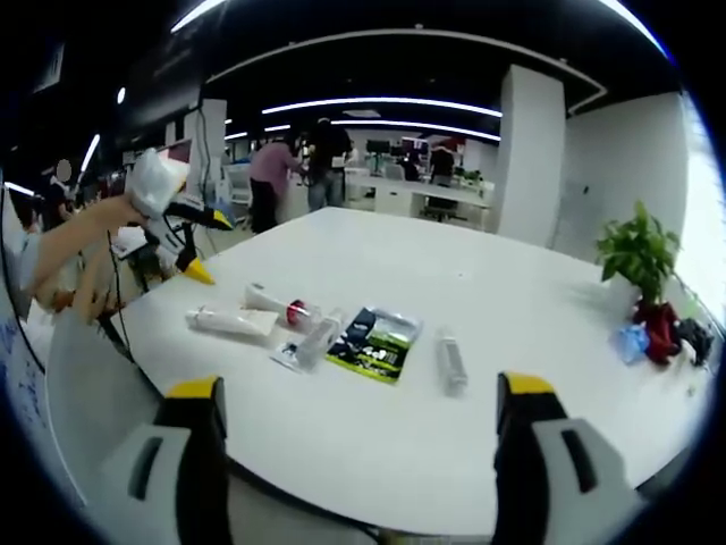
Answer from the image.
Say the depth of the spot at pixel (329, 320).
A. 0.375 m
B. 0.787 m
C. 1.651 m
A
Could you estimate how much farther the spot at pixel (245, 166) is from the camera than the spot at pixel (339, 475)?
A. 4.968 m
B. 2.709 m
B
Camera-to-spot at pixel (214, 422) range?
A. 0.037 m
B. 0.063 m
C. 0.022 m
B
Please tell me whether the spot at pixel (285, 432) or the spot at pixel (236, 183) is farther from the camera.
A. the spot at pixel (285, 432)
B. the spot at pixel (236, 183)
B
